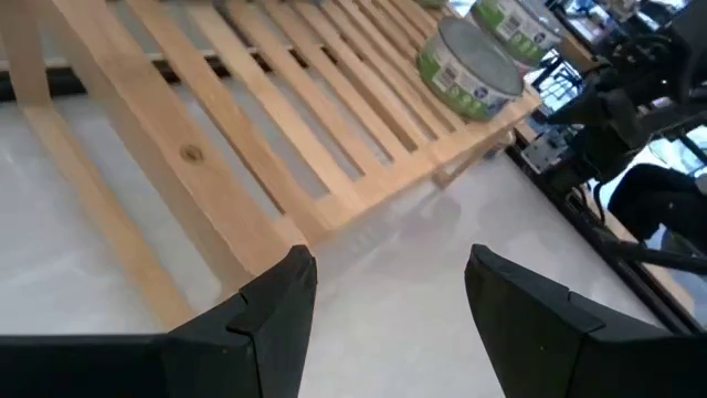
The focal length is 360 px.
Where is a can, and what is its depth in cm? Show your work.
Pixel: (467, 70)
Endpoints: (433, 35), (503, 105)
Apparent span = √((503 - 433)² + (105 - 35)²) = 99 px
Physical span ≈ 7.4 cm
Distance from the camera = focal length × physical span / apparent span = 360 × 7.4 / 99 = 26.9 cm
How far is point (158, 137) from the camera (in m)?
0.139
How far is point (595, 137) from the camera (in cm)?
55.8
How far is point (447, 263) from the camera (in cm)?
42.2
